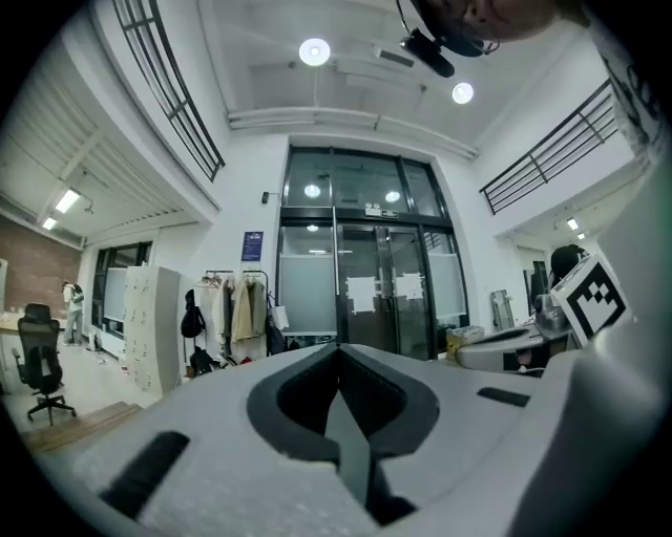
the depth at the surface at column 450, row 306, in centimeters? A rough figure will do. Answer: 269
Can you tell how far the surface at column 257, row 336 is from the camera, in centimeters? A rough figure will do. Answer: 147
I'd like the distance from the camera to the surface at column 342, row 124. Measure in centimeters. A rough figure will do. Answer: 286
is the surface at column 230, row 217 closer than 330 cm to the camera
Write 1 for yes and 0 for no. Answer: 1
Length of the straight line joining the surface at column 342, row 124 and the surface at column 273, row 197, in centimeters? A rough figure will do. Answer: 249
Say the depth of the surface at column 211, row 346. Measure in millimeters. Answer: 1672
